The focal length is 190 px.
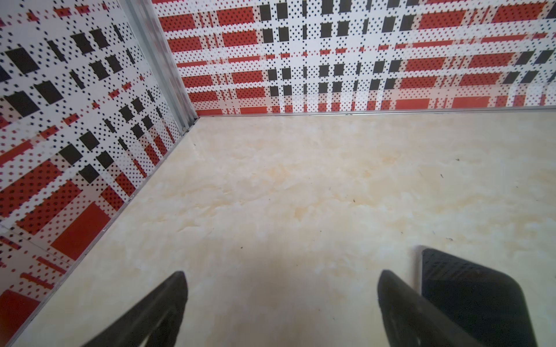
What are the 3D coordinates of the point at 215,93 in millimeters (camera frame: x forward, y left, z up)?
(459, 156, 172)

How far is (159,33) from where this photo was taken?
38.1 cm

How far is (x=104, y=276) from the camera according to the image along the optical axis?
0.21 meters

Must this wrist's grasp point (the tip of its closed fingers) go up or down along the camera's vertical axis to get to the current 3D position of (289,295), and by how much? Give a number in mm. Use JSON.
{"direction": "down", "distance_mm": 56}

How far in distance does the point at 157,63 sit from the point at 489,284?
0.57 m

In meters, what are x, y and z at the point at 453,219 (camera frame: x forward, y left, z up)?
(0.220, -0.192, -0.050)

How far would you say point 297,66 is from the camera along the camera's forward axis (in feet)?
1.35

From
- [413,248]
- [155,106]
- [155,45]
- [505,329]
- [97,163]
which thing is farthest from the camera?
[155,106]

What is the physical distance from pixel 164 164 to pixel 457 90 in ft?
1.96

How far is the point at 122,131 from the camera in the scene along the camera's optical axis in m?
0.34

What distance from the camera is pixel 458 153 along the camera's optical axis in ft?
0.96

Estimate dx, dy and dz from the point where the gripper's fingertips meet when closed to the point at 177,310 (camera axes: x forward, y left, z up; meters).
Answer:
(-0.003, 0.048, -0.009)

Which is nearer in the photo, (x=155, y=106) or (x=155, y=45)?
(x=155, y=45)

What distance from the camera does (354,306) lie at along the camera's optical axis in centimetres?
17.0

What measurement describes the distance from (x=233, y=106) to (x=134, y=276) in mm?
374

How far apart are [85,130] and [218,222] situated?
0.24m

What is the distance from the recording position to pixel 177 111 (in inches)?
17.90

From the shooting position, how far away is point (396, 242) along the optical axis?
0.21 meters

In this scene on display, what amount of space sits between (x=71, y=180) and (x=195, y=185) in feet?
0.53

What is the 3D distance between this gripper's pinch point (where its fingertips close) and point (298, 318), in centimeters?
10.1

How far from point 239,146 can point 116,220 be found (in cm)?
20.1

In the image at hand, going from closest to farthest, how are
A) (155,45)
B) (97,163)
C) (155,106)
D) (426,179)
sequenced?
(426,179)
(97,163)
(155,45)
(155,106)

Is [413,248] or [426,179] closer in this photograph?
[413,248]

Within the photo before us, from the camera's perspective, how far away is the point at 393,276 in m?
0.09

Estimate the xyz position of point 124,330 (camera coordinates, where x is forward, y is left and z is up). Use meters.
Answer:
(0.062, 0.050, -0.048)

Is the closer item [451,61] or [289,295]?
[289,295]

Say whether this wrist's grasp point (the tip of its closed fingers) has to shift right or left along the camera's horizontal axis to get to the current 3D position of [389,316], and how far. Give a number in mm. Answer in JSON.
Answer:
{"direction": "right", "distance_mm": 46}
